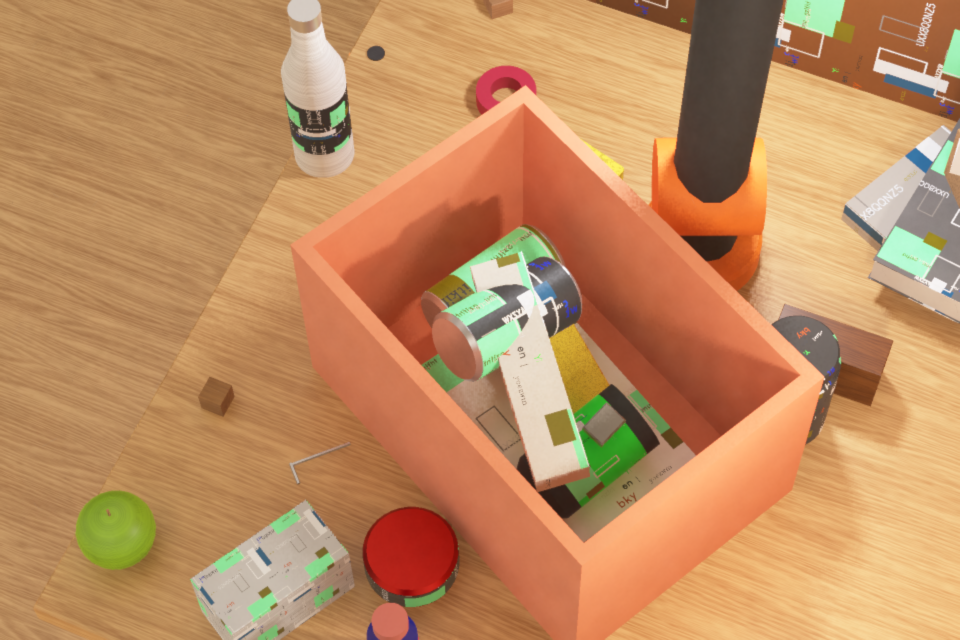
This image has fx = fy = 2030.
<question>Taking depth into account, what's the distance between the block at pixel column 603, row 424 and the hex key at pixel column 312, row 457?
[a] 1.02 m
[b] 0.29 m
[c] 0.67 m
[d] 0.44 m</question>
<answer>[b]</answer>
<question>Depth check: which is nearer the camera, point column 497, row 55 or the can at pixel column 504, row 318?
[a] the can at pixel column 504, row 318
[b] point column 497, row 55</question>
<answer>[a]</answer>
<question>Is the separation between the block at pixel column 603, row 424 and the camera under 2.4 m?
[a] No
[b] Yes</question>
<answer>[b]</answer>
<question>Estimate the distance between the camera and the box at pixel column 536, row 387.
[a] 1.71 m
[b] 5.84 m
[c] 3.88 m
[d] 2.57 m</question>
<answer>[a]</answer>
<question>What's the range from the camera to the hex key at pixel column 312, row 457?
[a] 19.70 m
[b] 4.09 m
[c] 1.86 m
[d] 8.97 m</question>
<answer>[c]</answer>
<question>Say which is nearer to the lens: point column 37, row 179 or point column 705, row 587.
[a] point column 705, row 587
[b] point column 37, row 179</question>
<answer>[a]</answer>
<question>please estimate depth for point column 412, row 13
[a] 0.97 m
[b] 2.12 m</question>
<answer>[b]</answer>
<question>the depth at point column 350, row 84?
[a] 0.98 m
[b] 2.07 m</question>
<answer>[b]</answer>
